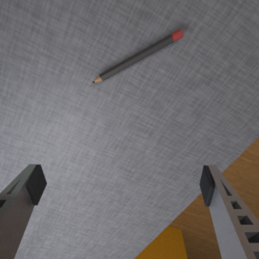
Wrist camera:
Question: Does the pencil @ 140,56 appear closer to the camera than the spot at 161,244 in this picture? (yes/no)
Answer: yes

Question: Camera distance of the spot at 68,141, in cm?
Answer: around 37.4 centimetres

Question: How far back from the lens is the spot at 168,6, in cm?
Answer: around 26.5 centimetres

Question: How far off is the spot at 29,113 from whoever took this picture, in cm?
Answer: around 34.4 centimetres

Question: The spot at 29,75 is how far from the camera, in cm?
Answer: around 31.2 centimetres

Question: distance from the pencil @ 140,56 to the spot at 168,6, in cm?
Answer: around 6.5 centimetres

